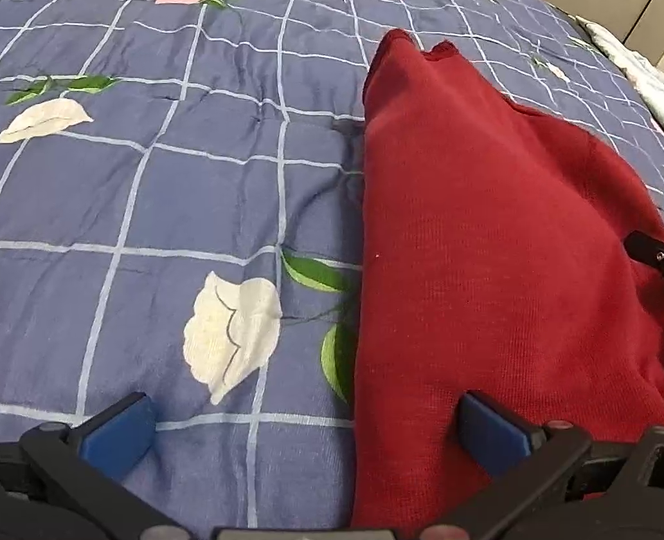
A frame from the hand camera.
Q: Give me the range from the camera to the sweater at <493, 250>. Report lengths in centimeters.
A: 16.3
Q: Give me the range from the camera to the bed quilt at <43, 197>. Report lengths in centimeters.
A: 18.1
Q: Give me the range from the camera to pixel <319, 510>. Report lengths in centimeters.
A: 14.1
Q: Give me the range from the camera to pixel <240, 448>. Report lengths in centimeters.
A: 14.5
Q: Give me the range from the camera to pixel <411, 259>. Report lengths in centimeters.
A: 16.6
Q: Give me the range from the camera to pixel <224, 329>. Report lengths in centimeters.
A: 16.8
